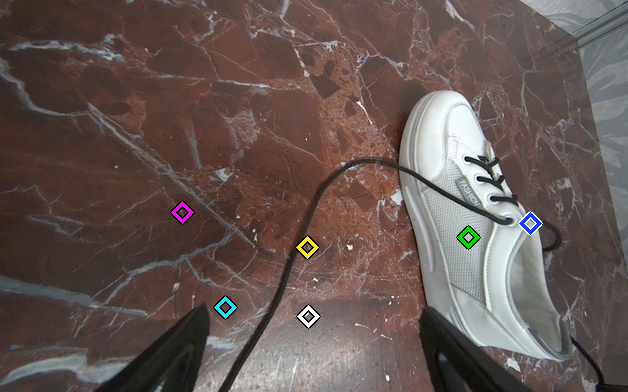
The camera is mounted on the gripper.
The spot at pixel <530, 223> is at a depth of 181 mm.
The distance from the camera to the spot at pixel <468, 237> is 191 mm.
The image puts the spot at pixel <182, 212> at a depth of 157 mm.
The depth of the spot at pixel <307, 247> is 189 mm.
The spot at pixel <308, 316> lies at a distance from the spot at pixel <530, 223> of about 196 mm.
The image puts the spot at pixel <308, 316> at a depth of 180 mm.
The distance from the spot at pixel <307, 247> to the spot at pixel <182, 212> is 98 mm.
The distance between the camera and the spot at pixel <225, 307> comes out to 158 mm.
